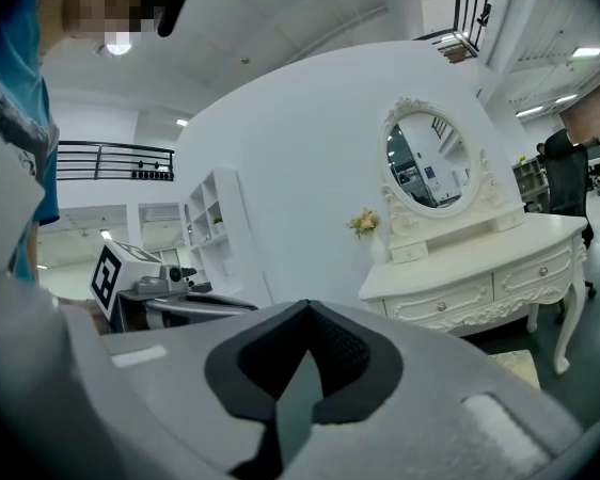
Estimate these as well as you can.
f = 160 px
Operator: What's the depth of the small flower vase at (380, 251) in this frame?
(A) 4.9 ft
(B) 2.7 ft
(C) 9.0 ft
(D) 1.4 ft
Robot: B
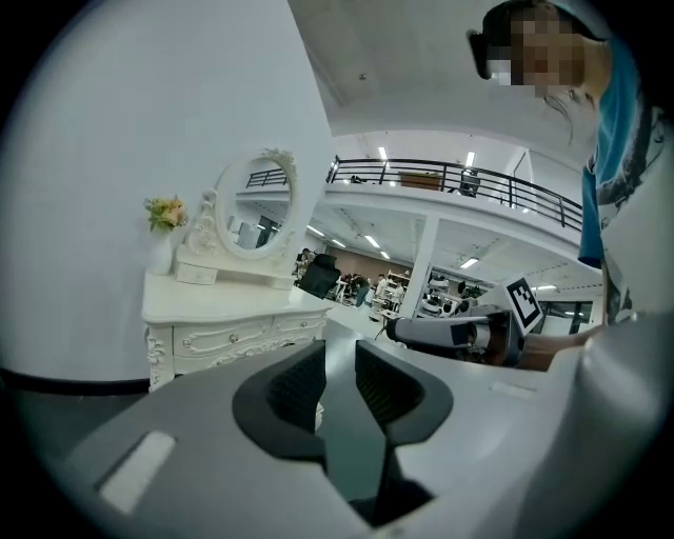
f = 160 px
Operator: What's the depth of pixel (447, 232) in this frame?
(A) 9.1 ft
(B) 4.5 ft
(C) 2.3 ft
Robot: A
